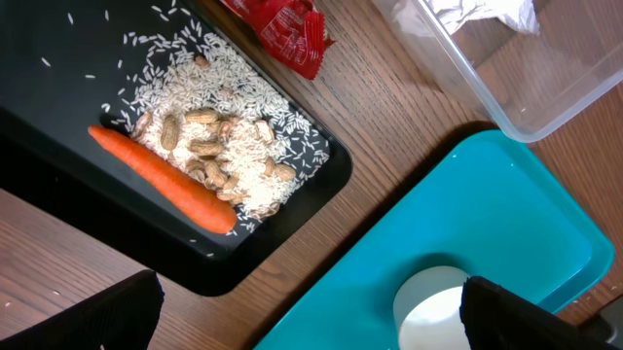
1. Suppose the photo is turned upside down. Does the white cup at 426,301 end up nearer the bottom than the red snack wrapper at 286,20?
A) yes
B) no
B)
2. A crop window is centered on the red snack wrapper at 286,20. To re-center it on the white cup at 426,301, which way should it slide, left or right?
A) right
B) left
A)
3. From the camera's view, does putting your hand on the right side of the red snack wrapper at 286,20 and pushing move the red snack wrapper at 286,20 toward the white cup at 426,301?
A) no
B) yes
A)
4. Picture a shutter sliding down over the image from the top. Which gets covered first: the red snack wrapper at 286,20 or the white cup at 426,301?
A) the red snack wrapper
B) the white cup
A)
